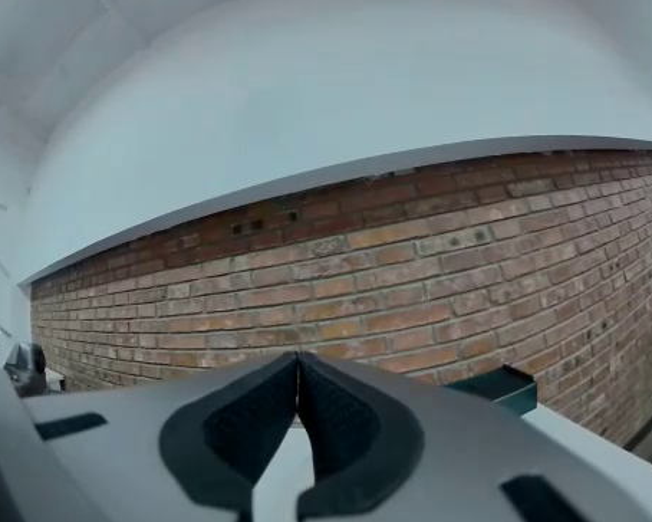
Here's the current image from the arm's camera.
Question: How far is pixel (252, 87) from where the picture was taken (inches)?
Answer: 24.1 inches from the camera.

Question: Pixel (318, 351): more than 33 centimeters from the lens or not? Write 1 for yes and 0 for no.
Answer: 1

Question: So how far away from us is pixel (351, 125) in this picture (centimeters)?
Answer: Roughly 53.3 centimeters.

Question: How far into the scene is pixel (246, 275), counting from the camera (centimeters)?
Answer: Around 64.8 centimeters.

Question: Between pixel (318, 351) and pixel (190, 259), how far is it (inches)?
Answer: 21.1 inches

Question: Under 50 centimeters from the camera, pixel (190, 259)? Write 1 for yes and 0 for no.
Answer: 0

